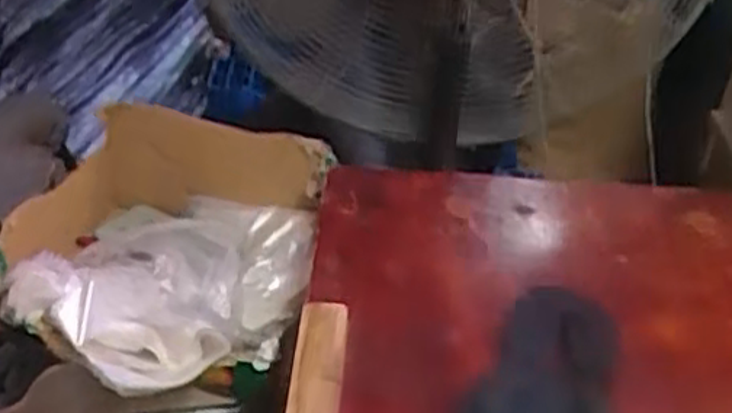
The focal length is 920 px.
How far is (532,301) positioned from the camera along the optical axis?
2.356ft

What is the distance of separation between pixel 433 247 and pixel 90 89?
3.656 ft

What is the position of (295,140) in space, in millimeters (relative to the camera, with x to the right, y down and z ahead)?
(-72, -68, 938)

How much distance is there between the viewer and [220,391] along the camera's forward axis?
83.0cm

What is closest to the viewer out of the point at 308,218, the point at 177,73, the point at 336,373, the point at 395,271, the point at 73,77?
the point at 336,373

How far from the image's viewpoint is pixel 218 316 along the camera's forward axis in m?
0.81

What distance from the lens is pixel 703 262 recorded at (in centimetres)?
78.7

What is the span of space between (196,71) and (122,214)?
1109mm

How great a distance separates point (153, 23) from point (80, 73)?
9.34 inches

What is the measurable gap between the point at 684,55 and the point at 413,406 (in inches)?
53.86

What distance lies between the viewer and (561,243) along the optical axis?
81.3 cm

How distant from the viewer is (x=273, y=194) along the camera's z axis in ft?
3.19

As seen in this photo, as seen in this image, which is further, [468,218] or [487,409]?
[468,218]

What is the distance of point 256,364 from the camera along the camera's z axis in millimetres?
796

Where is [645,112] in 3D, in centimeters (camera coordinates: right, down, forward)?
(48.5, -16.3, 163.0)

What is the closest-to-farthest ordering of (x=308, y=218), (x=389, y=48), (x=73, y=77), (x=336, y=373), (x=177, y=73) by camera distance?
1. (x=336, y=373)
2. (x=308, y=218)
3. (x=389, y=48)
4. (x=73, y=77)
5. (x=177, y=73)

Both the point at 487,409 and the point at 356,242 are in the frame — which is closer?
the point at 487,409

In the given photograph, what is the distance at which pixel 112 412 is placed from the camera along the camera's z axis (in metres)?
0.82

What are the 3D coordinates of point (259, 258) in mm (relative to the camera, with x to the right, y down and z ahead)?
(-111, 53, 951)

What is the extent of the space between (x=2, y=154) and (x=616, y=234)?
721mm

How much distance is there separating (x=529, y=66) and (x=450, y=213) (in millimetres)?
489

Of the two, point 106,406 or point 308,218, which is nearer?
point 106,406

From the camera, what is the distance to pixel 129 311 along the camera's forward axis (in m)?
0.81
